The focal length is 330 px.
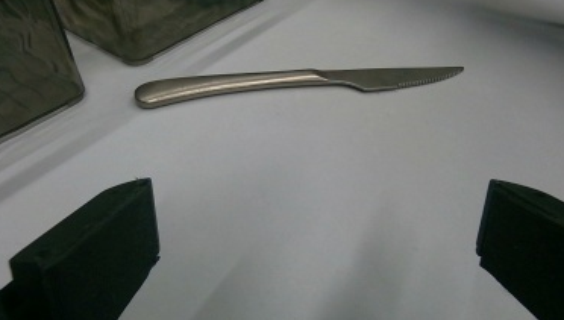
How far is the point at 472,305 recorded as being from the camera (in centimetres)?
13.1

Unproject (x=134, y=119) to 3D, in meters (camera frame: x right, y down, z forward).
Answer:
(-0.079, -0.022, 0.178)

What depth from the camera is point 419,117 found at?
0.209 metres

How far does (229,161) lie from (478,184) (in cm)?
13.5

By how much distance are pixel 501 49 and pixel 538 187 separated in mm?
162

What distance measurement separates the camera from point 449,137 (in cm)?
20.0

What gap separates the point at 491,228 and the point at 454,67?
21.4cm

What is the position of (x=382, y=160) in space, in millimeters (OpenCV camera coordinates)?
(55, 0, 180)

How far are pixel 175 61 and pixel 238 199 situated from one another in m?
0.115

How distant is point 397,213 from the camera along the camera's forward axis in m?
0.158

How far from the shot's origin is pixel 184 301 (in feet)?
0.393

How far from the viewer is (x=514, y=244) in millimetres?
70

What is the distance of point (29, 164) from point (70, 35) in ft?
0.366

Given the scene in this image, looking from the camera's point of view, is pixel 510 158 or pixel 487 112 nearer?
pixel 510 158

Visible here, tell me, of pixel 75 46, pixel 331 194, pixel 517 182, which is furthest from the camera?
pixel 75 46

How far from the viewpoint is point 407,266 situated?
14.0 centimetres

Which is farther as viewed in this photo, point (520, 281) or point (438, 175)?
point (438, 175)

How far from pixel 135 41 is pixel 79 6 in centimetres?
3.8

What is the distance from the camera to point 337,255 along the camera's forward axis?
13.9 centimetres

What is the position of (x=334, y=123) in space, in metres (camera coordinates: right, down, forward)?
(0.031, -0.021, 0.194)

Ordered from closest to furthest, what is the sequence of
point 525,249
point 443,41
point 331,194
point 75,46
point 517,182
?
point 525,249
point 331,194
point 517,182
point 75,46
point 443,41

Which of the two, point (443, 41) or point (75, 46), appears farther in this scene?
point (443, 41)

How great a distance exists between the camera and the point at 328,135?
187 mm
